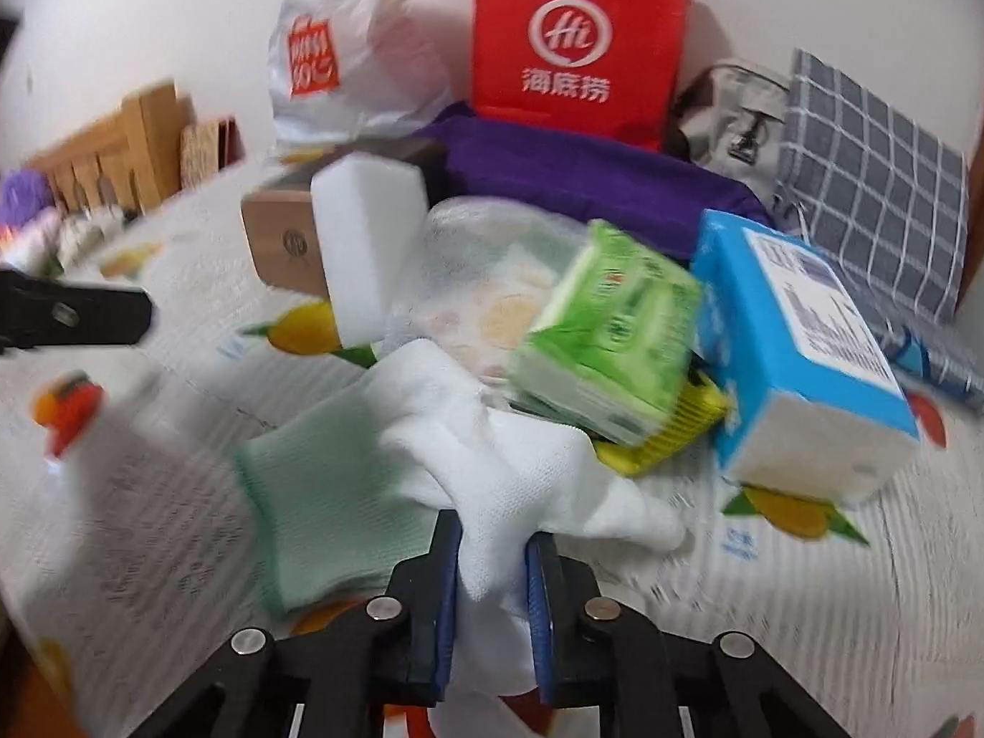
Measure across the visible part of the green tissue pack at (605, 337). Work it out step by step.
Real span ~ 5.1 cm
Edges: (548, 304), (683, 384)
Span in pixels = sqrt((683 - 548)**2 + (384 - 304)**2) = 157 px
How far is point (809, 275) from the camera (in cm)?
18.0
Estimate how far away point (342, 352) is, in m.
0.200
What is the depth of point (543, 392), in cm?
14.0
